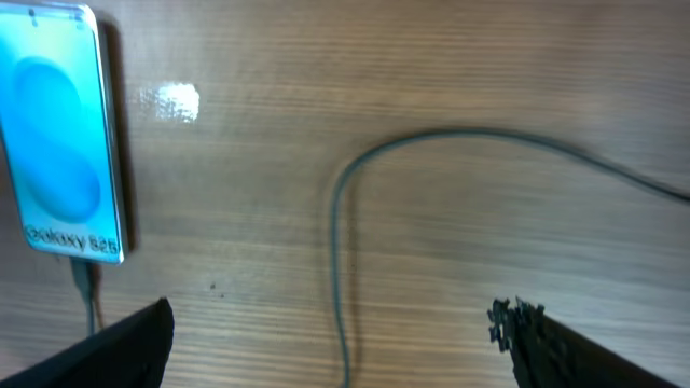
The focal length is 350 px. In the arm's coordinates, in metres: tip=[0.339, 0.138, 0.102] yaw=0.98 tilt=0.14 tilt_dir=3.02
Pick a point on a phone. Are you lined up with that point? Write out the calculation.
Phone: pixel (56, 100)
Spot straight below the gripper: (355, 193)
Gap right in the image ≈ -0.168 m
Gap up in the image ≈ 0.053 m
Image right, in the arm's axes = (cos(yaw), sin(yaw)) = (cos(0.98), sin(0.98)) = (0.557, 0.830)
Image up, in the arm's axes = (-sin(yaw), cos(yaw)) = (-0.830, 0.557)
Move = gap right · image right + gap up · image up = -0.168 · (0.557, 0.830) + 0.053 · (-0.830, 0.557) = (-0.138, -0.110) m
Goal = tip + move = (0.339, 0.138) + (-0.138, -0.110) = (0.201, 0.028) m
Distance to move = √((-0.138)² + (-0.110)²) = 0.176 m
Lined up (within 0.02 m)? 0.176 ≥ 0.02, so no
